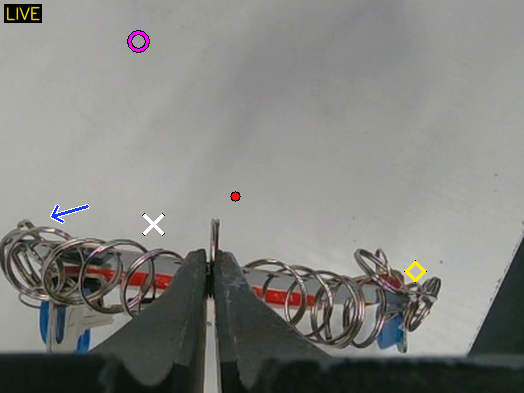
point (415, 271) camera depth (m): 0.298
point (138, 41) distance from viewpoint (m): 0.366
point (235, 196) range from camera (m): 0.320
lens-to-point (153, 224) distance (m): 0.317
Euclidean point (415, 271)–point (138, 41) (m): 0.241
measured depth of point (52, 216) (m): 0.323
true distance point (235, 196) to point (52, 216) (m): 0.118
